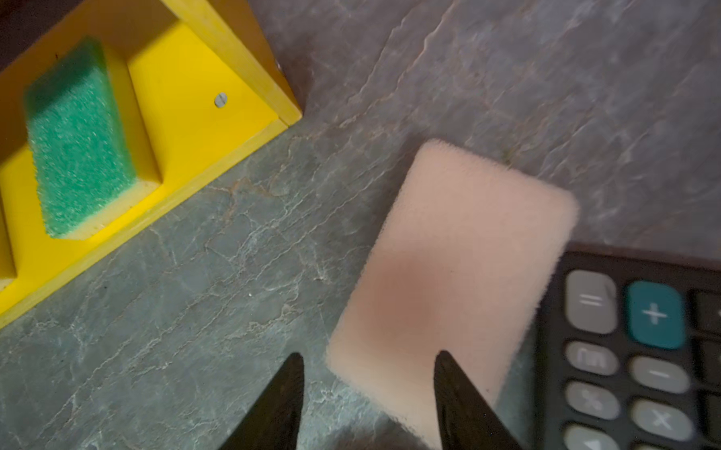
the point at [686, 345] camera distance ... 0.100 metres.
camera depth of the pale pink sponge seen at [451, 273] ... 0.116 metres.
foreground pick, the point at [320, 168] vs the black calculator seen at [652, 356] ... The black calculator seen at [652, 356].
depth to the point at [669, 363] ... 0.100 metres.
